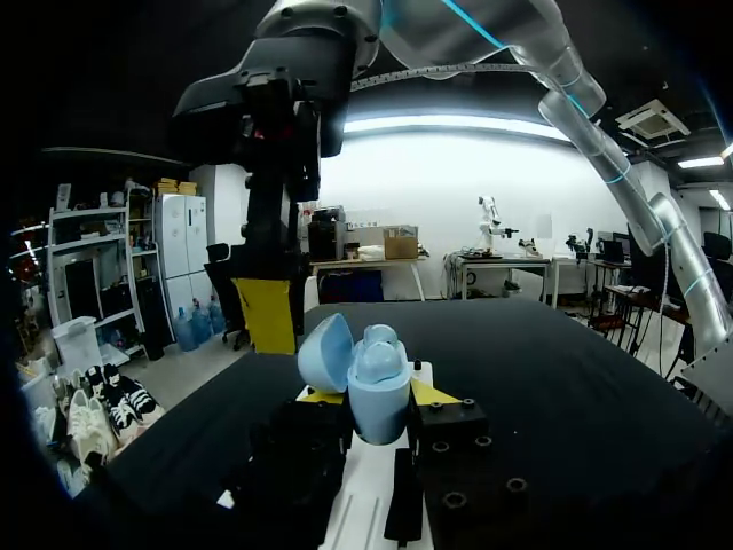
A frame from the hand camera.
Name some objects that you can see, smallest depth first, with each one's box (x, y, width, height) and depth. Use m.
- blue water bottle: [173, 307, 25, 45], 1.956 m
- blue water bottle: [191, 298, 21, 47], 2.220 m
- cardboard box: [384, 226, 34, 34], 2.460 m
- blue water bottle: [208, 296, 18, 39], 2.511 m

